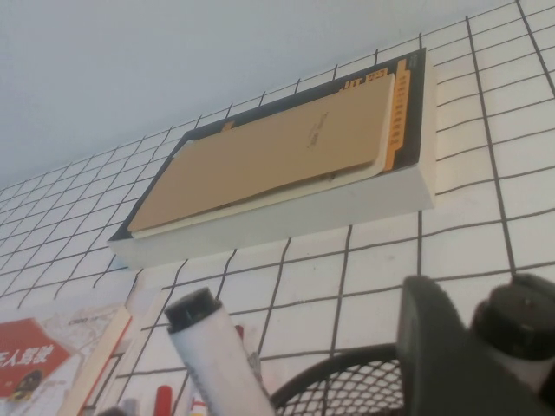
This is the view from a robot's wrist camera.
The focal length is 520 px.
pixel column 24, row 289 vs pixel column 462, row 313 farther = Pixel column 24, row 289.
camera distance pixel column 71, row 194 minus pixel column 475, row 301 = 431 mm.
depth of pixel column 31, row 385 = 357 mm.
